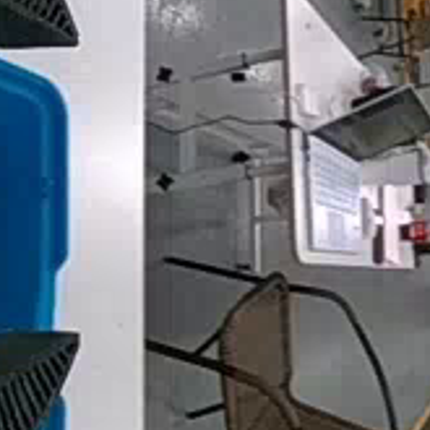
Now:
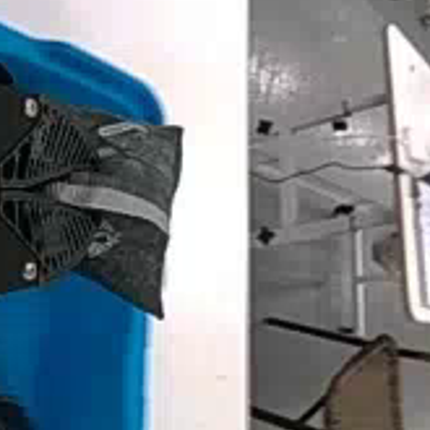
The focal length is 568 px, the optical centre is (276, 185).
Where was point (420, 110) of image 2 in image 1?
[314, 67]
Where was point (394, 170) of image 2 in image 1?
[286, 125]
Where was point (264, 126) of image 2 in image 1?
[164, 74]
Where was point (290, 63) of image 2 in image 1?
[193, 3]
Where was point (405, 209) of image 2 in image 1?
[295, 161]
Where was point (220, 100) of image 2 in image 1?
[118, 73]
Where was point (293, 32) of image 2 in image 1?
out of view
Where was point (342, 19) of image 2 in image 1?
out of view
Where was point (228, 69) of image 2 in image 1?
[125, 42]
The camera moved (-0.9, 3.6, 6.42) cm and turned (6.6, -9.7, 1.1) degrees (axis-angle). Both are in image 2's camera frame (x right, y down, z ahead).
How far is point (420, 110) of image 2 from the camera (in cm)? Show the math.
Match in image 1: (314, 67)
Lens distortion: small
Without the rotation = (314, 67) rotated by (-6.6, 9.7, -1.1) degrees = (410, 130)
Parallax in y = 130 − 110 = 20 px
Pixels from centre = 130 − 185 = -55 px
Depth = (focal length × move down − pixels from centre × move ahead) / parallax = (568 × 3.6 − (-55) × 6.42) / 20 = (2044.8 − (-353.1)) / 20 = 2397.9 / 20 = 119.9 cm
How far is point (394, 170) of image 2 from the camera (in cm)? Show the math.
Match in image 1: (286, 125)
Lens distortion: small
Without the rotation = (286, 125) rotated by (-6.6, 9.7, -1.1) degrees = (383, 189)
Parallax in y = 189 − 170 = 19 px
Pixels from centre = 189 − 185 = 4 px
Depth = (focal length × move down − pixels from centre × move ahead) / parallax = (568 × 3.6 − 4 × 6.42) / 19 = (2044.8 − 25.68) / 19 = 2019.12 / 19 = 106.3 cm
